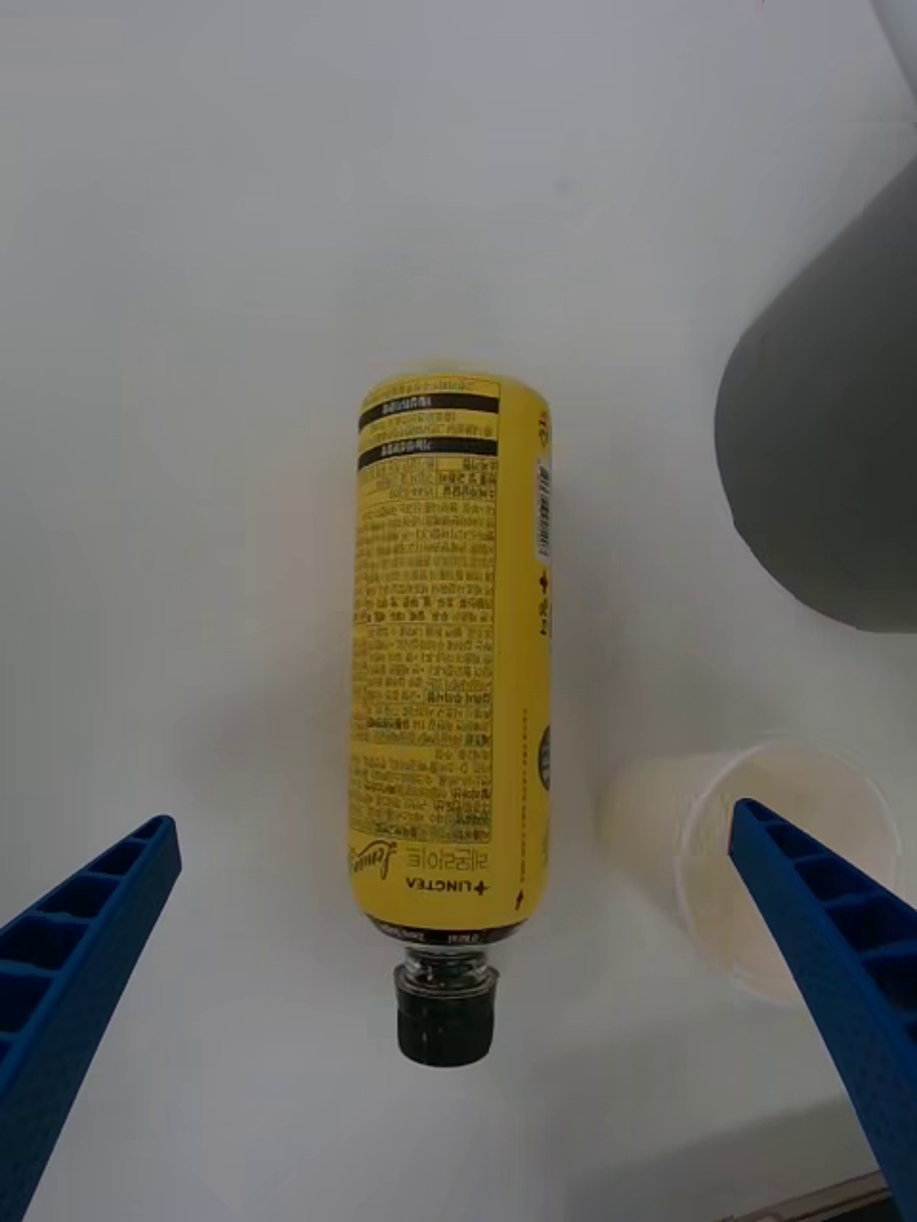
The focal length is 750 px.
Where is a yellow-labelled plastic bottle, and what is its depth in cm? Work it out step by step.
Position in the image: (449, 736)
Opposite edges: (446, 1064), (454, 371)
Apparent size = √((454 − 446)² + (1064 − 371)²) = 693 px
Physical size ≈ 20.3 cm
Depth = focal length × physical size ÷ apparent size = 750 × 20.3 ÷ 693 = 22.0 cm
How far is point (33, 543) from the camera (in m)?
0.25
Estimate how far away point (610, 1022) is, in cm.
27.5
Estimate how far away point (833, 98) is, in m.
0.34
